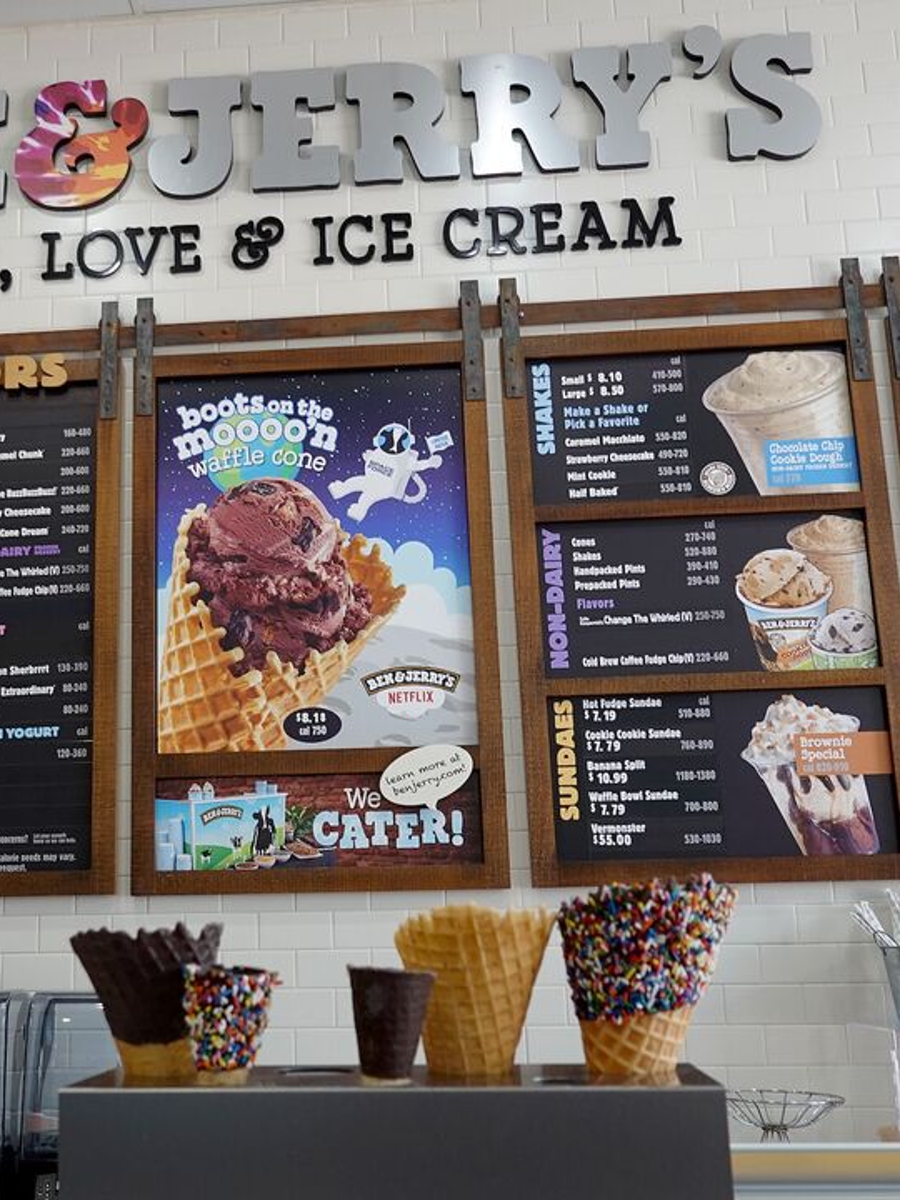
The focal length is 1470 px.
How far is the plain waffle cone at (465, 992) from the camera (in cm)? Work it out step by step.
Opposite edges: (471, 903), (471, 1081)
Real size: about 18.8 cm
Apparent size = 1081 - 903 = 178 px
Distance = focal length * real size / apparent size = 1470 * 18.8 / 178 = 155.3 cm
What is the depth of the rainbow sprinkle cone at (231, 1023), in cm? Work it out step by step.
Opposite edges: (225, 964), (225, 1081)
Real size: about 12.0 cm
Apparent size = 1081 - 964 = 117 px
Distance = focal length * real size / apparent size = 1470 * 12.0 / 117 = 150.8 cm
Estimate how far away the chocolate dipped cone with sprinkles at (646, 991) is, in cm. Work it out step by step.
Opposite edges: (647, 880), (647, 1082)
Real size: about 20.9 cm
Apparent size = 1082 - 880 = 202 px
Distance = focal length * real size / apparent size = 1470 * 20.9 / 202 = 152.1 cm
